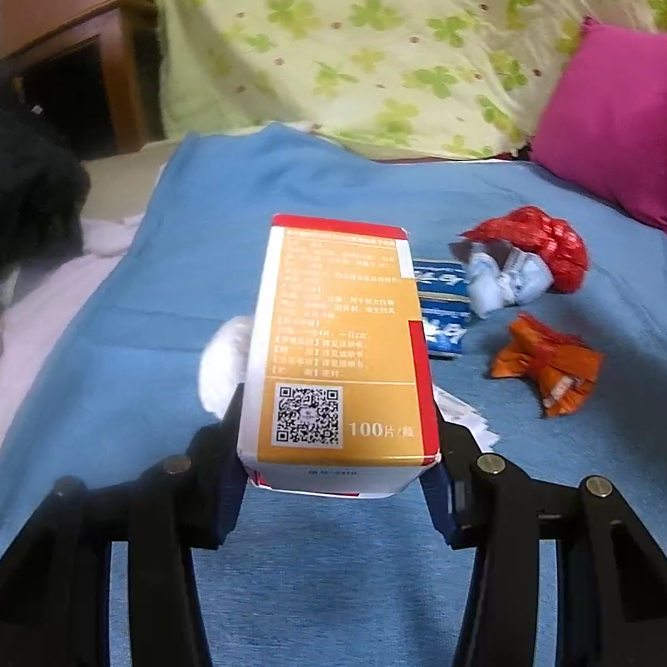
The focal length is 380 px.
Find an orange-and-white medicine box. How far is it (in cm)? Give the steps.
Location: (339, 360)
Edges: (250, 348), (430, 370)
Span in pixels = sqrt((430 - 250)^2 + (370 - 348)^2) = 181 px
True span ≈ 4.7 cm
Depth = focal length * true span / span in pixels = 380 * 4.7 / 181 = 9.9 cm
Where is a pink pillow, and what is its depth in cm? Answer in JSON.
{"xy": [630, 125], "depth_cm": 38.6}
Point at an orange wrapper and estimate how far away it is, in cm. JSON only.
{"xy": [545, 362], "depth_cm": 21.0}
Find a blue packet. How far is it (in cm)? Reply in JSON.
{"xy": [443, 314], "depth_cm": 25.2}
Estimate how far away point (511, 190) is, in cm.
50.8
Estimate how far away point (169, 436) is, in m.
0.211
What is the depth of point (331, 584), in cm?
13.6
